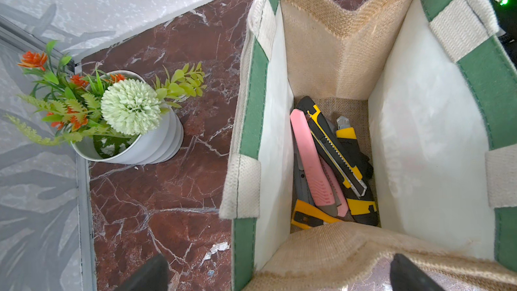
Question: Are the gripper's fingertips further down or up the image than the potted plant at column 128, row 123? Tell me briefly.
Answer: The gripper's fingertips are further down in the image.

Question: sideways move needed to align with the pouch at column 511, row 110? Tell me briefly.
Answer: Approximately 15.7 cm to the right.

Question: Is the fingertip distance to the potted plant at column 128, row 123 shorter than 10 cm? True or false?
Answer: False.

